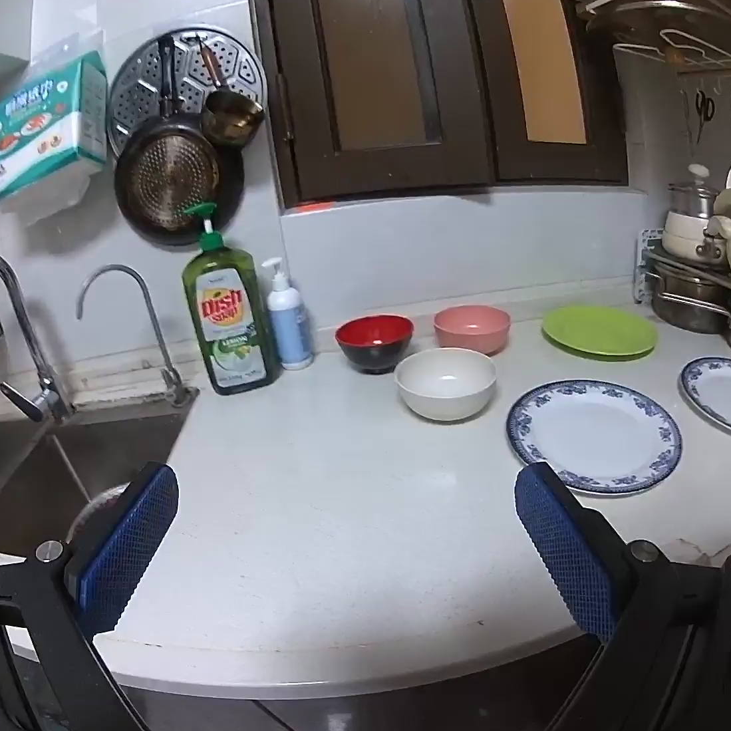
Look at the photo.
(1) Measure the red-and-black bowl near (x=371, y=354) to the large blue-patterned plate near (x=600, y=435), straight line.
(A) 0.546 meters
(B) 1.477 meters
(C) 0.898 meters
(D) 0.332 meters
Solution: (D) 0.332 meters
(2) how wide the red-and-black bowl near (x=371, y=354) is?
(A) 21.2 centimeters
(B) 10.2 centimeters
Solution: (B) 10.2 centimeters
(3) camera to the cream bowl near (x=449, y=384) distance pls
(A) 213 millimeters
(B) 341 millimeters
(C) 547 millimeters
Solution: (C) 547 millimeters
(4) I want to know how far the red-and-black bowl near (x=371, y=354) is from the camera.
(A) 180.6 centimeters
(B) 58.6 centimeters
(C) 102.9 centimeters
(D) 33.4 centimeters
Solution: (B) 58.6 centimeters
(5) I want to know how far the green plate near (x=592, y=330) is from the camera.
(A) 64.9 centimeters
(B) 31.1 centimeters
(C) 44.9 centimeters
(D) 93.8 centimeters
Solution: (A) 64.9 centimeters
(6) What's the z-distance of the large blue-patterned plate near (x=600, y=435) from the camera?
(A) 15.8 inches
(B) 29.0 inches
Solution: (A) 15.8 inches
